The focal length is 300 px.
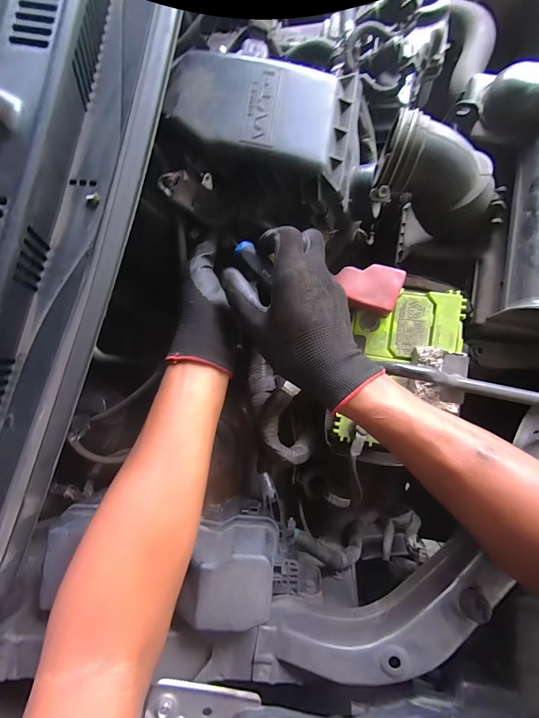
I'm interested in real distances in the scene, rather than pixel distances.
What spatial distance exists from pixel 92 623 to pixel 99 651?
0.057ft

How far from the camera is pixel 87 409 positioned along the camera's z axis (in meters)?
0.417

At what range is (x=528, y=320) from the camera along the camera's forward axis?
335mm

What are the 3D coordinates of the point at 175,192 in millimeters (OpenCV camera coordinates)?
(-94, -167, 302)

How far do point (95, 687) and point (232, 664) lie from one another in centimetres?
15.2

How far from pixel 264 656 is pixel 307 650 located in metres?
0.042

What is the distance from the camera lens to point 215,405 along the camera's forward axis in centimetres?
28.1

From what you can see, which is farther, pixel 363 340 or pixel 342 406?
pixel 363 340

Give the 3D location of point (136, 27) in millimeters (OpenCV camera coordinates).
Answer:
(-123, -306, 278)

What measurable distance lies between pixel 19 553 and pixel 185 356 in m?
0.193

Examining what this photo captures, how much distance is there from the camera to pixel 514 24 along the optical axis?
1.793 feet

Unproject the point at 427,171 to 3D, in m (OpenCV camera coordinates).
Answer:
(0.165, -0.197, 0.315)

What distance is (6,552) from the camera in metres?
0.222

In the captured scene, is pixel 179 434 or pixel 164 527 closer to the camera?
pixel 164 527

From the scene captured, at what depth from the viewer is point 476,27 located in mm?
463

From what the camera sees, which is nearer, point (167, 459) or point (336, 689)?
point (167, 459)

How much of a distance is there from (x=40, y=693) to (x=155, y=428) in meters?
0.170

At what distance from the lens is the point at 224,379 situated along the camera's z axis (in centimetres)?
28.8

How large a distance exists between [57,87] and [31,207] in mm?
92

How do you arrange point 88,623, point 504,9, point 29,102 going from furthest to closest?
point 504,9, point 29,102, point 88,623

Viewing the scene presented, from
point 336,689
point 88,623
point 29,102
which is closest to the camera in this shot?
point 88,623

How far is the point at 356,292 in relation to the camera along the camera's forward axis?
32.7 centimetres

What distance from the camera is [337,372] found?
0.802 ft
